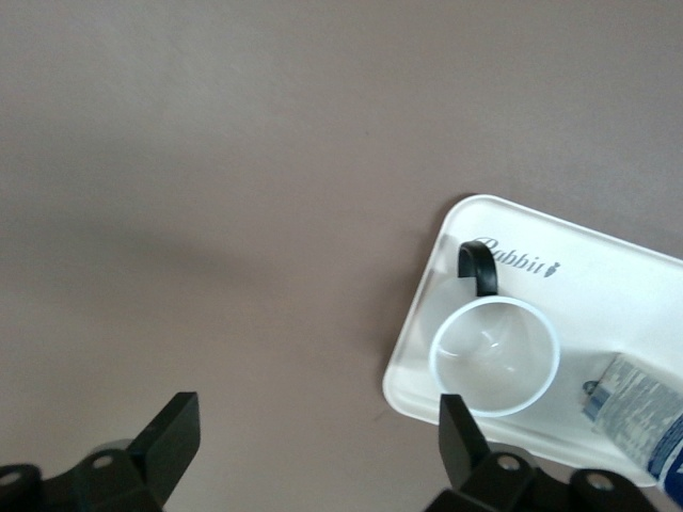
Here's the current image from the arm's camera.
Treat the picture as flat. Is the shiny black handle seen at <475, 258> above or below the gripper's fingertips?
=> above
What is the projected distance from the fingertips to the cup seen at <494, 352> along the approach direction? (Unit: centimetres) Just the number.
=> 22.1
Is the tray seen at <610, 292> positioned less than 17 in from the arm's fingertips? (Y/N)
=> Y
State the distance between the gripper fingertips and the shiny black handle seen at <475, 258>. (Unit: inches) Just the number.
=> 7.3
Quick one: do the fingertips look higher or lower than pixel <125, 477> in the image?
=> higher
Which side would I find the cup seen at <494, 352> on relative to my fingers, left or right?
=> right
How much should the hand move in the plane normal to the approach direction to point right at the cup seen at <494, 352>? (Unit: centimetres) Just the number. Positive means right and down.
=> 15.1, 4.4
